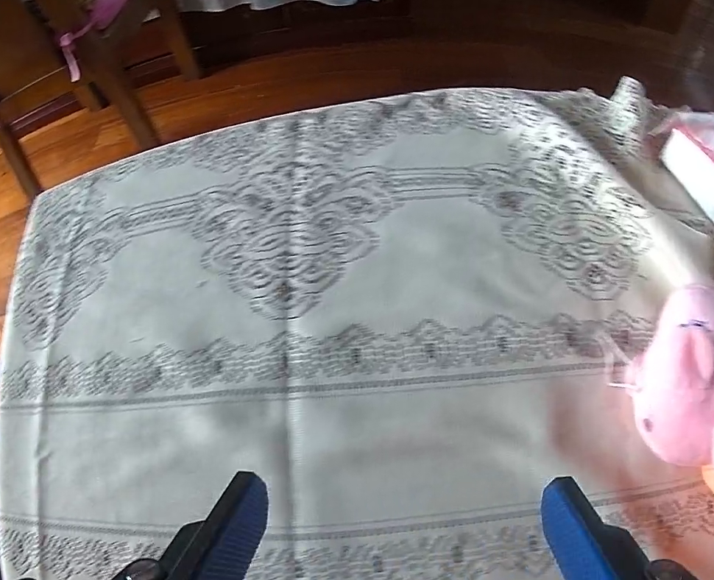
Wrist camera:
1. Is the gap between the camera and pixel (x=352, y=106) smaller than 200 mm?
no
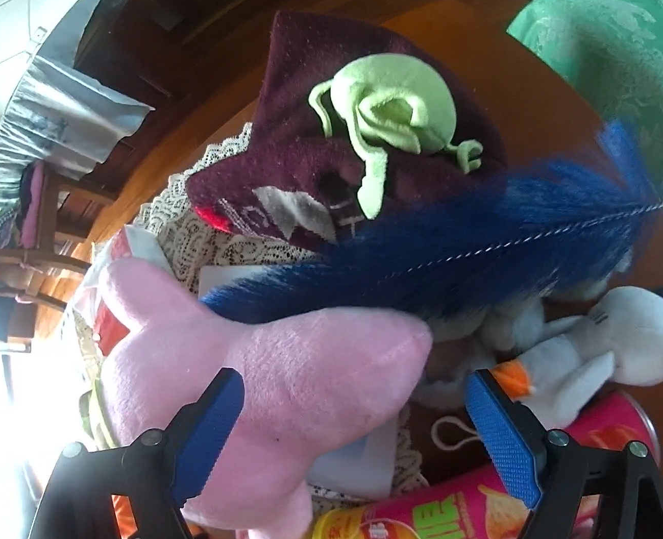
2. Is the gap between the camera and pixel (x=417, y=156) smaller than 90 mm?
no
